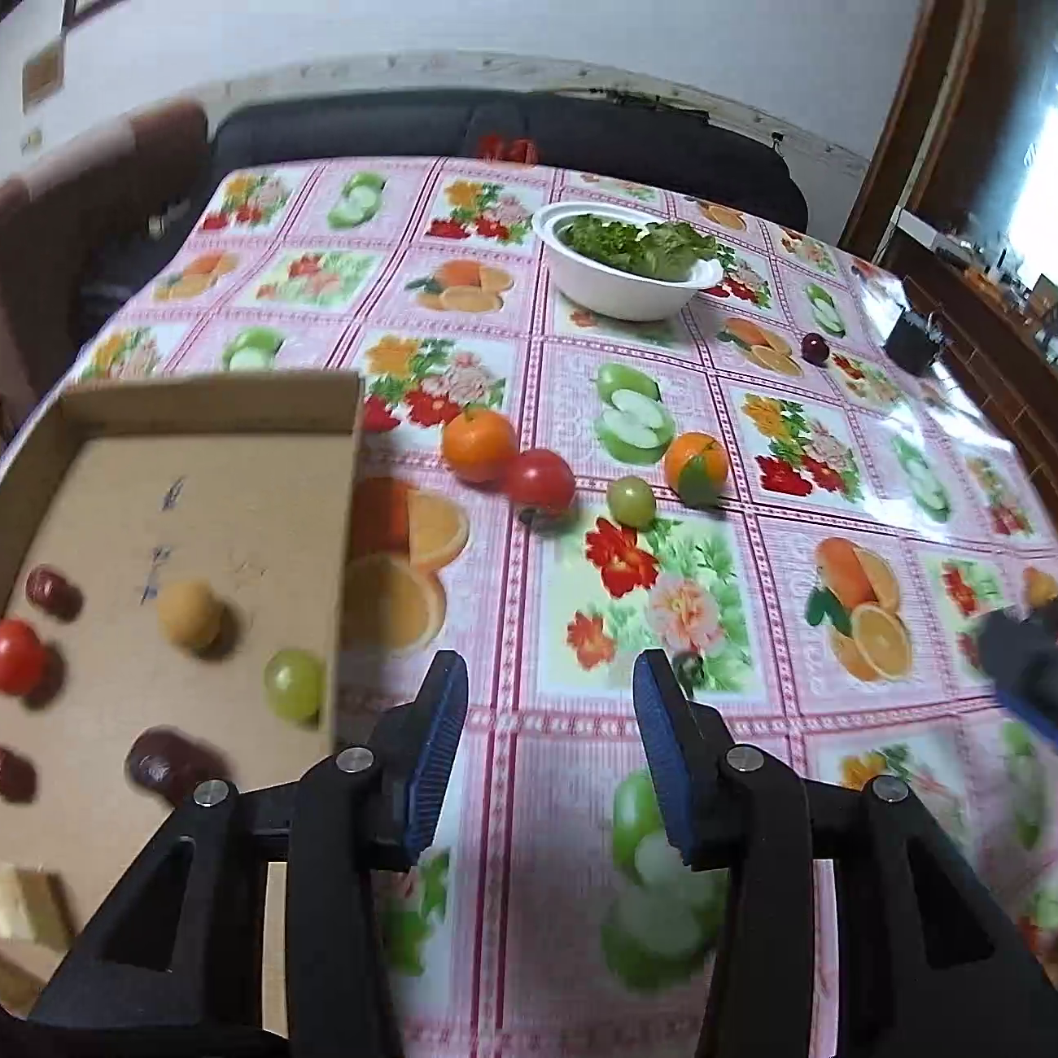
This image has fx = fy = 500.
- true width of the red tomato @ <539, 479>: 3.0 cm
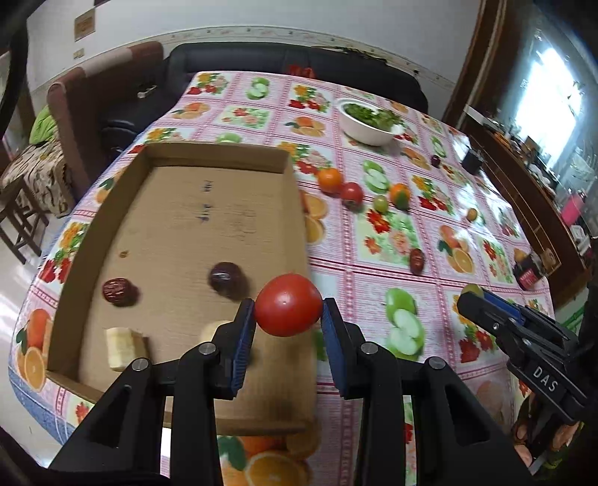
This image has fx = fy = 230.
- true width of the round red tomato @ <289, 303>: 3.4 cm
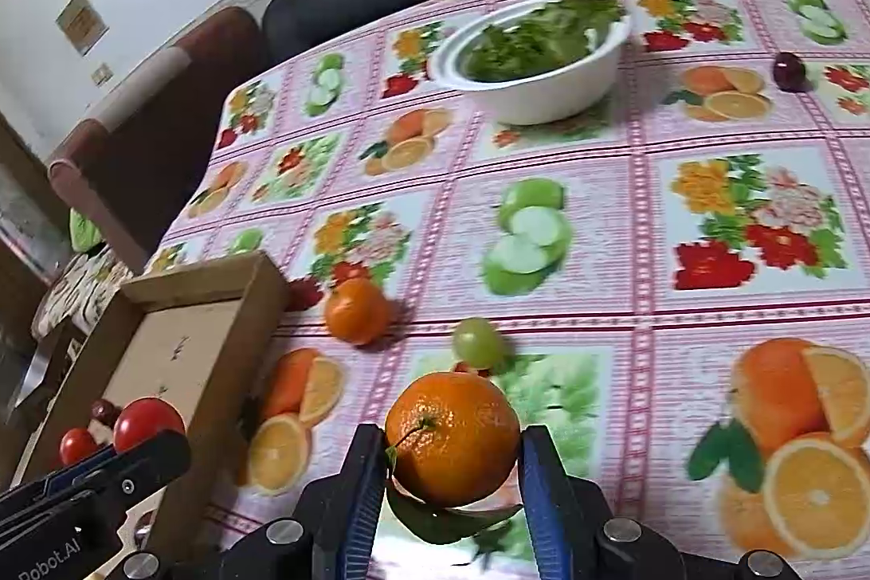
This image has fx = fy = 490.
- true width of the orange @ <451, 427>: 3.1 cm
